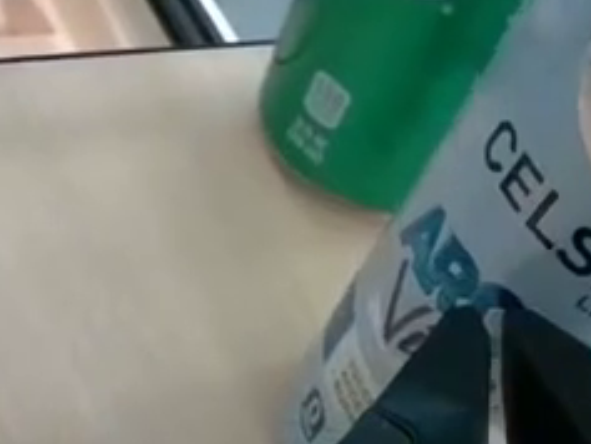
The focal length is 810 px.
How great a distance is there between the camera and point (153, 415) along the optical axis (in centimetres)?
17.5

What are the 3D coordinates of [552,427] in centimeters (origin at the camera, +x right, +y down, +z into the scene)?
(2.5, 2.0, 7.5)

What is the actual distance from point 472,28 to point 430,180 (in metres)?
0.06

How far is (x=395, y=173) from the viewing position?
207 millimetres

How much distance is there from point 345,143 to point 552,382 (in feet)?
0.43

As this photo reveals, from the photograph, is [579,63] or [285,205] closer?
[579,63]

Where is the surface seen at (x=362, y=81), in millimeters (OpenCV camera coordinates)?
(16, -33, 190)

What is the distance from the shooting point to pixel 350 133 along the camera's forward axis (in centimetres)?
20.1

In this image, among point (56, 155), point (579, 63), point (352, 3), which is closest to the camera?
point (579, 63)

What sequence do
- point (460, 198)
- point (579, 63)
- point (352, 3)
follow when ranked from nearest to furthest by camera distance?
point (579, 63) < point (460, 198) < point (352, 3)

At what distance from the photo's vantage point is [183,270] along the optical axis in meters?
0.20

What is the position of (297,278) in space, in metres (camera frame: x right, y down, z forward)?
(0.002, 0.014, 0.207)

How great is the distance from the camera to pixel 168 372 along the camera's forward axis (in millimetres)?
182

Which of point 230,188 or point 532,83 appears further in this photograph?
point 230,188

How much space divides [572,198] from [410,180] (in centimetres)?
11.4

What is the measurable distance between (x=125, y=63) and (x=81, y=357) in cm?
9.4

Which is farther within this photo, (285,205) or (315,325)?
(285,205)

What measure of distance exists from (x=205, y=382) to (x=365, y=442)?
0.387 feet

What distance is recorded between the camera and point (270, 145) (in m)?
0.23

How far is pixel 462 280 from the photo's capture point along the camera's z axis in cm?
11.3

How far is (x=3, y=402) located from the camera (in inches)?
6.65

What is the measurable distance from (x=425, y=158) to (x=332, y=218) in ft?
0.11

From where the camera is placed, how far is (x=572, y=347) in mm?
87
